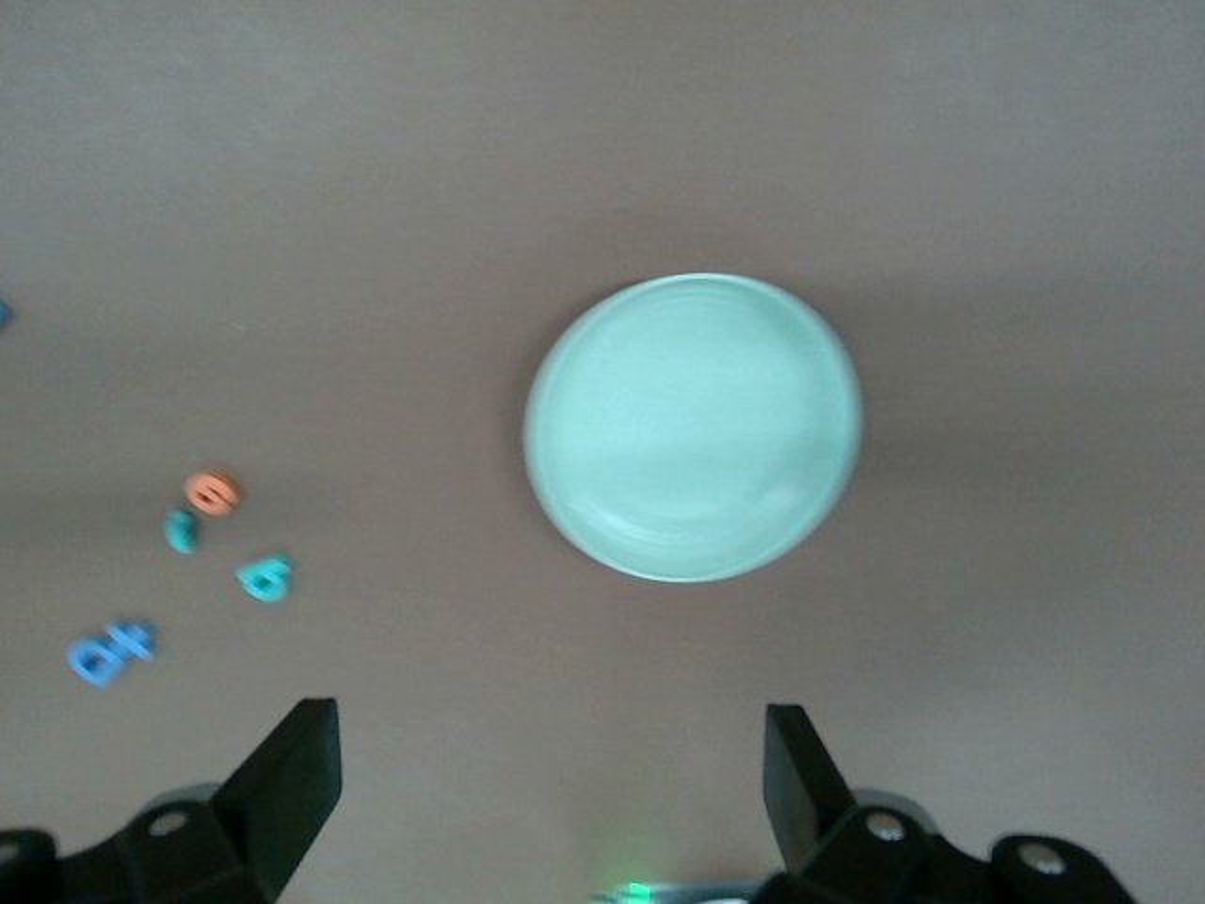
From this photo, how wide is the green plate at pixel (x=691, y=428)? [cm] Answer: about 20.3 cm
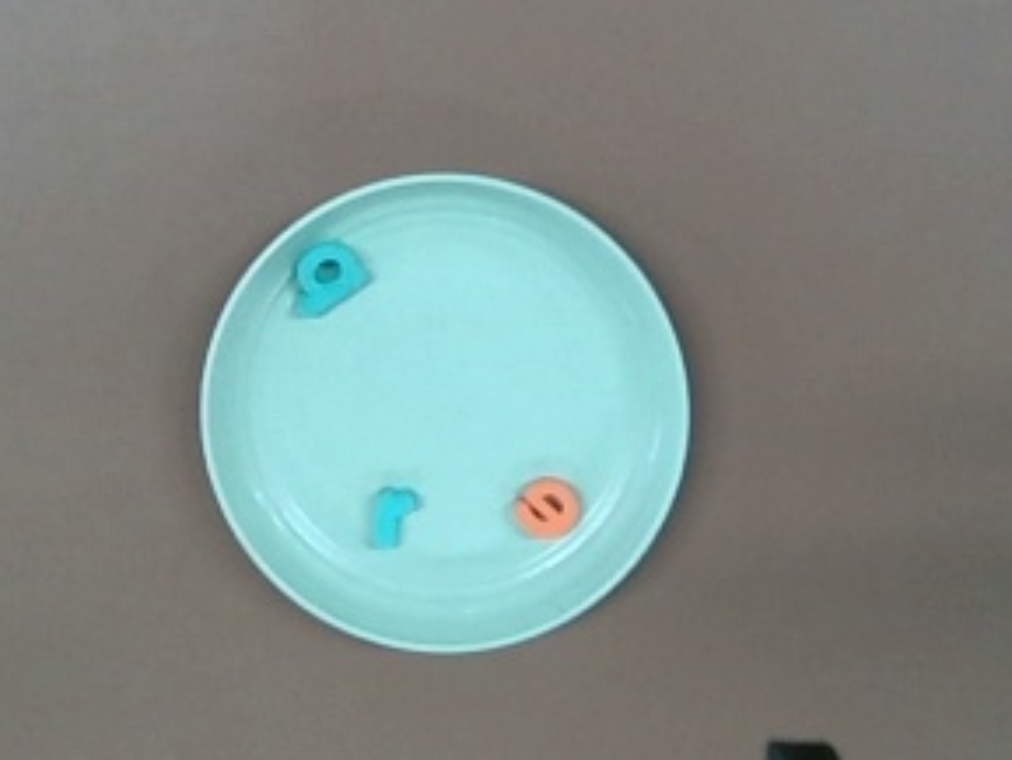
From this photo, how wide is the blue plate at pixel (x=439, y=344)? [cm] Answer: about 20.0 cm
